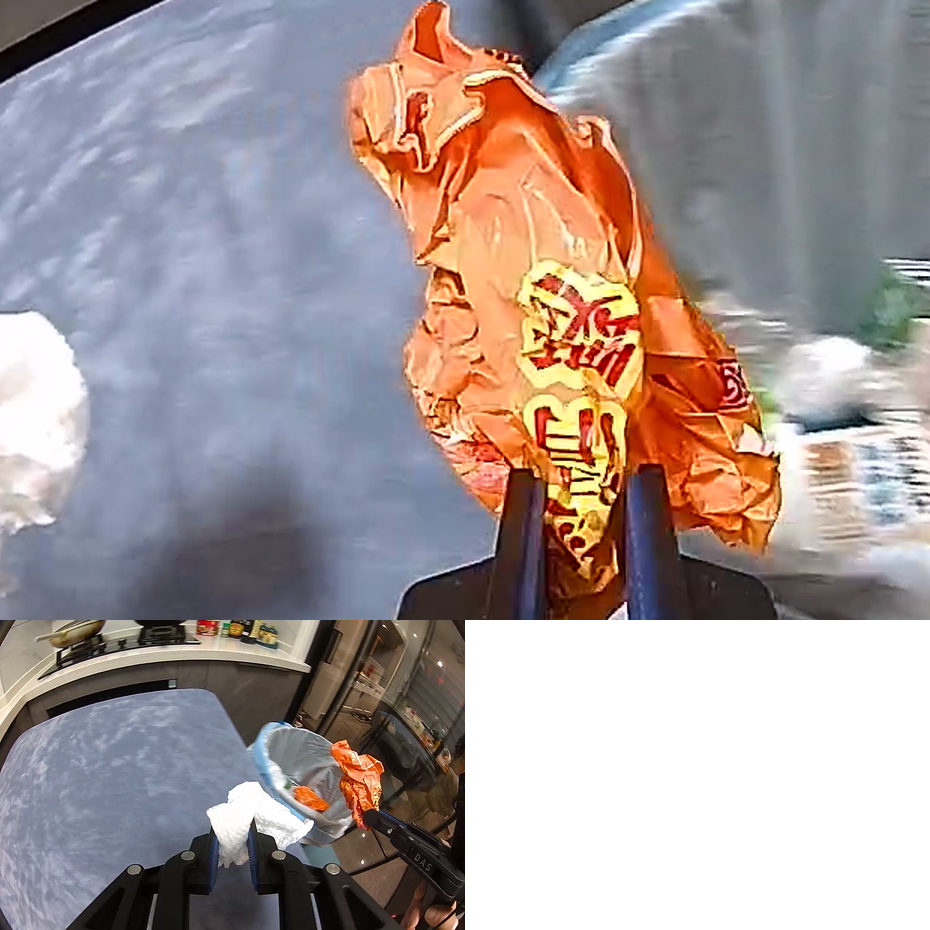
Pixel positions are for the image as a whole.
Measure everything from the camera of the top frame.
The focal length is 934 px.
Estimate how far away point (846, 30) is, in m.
0.350
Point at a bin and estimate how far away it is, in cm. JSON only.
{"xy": [899, 162], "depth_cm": 39.0}
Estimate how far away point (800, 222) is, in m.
0.412
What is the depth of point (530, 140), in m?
0.136
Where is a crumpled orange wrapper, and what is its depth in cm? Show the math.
Pixel: (521, 240)
Opposite edges: (403, 379), (657, 239)
Size in pixels = √((657 - 403)² + (379 - 239)²) = 290 px
Real size ≈ 4.4 cm
Distance from the camera = focal length · real size / size in pixels = 934 · 4.4 / 290 = 14.2 cm
